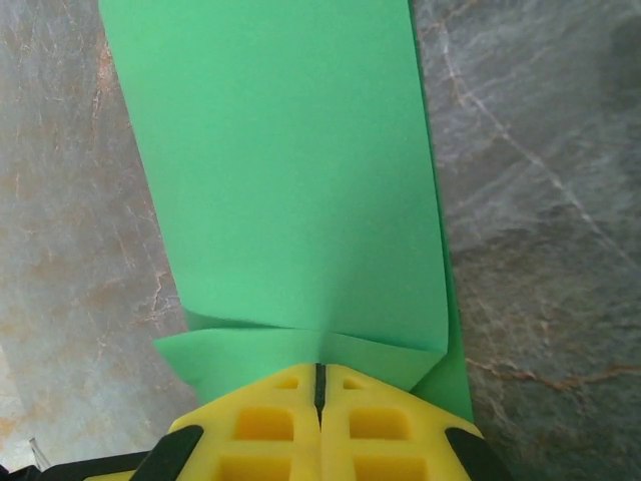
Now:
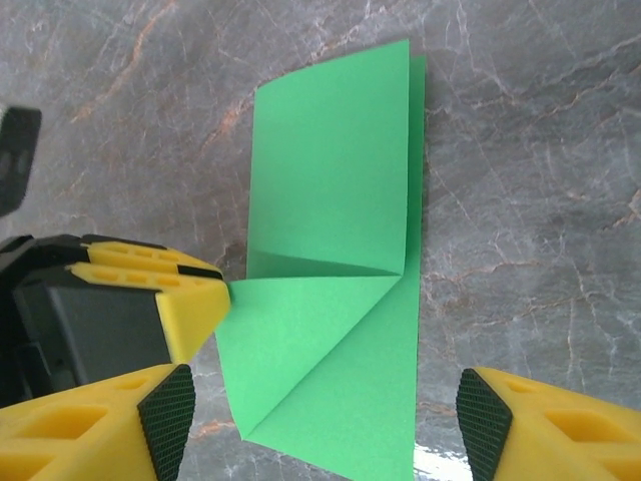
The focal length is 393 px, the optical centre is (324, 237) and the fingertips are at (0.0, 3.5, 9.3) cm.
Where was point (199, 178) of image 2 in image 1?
[104, 174]
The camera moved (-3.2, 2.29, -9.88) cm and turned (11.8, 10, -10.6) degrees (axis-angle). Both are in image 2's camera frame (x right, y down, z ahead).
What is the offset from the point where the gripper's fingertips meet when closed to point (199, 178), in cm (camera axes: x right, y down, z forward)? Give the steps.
Match in image 1: (104, 174)
Lens distortion: small
Corrected for the turn = (104, 174) rotated by (-11.8, -10, 10.6) degrees = (20, 203)
Disparity in x = 20 - 199 = -179 px
Pixels from centre = 20 - 324 = -304 px
Depth = (focal length * move right - pixels from centre * move ahead) / disparity = (393 * (-3.2) - (-304) * (-9.88)) / (-179) = (-1257.6 - 3003.52) / (-179) = -4261.12 / (-179) = 23.8 cm
Right of the camera = (x - centre x) * depth / focal length = (199 - 324) * 23.8 / 393 = -7.6 cm
Down from the camera = (y - centre y) * depth / focal length = (178 - 237) * 23.8 / 393 = -3.6 cm
From the fingertips = (right, down, depth) - fingertips = (-7.6, -3.6, 23.8) - (0.0, 3.5, 9.3) = (-7.6, -7.1, 14.5) cm
Between the fingers? no
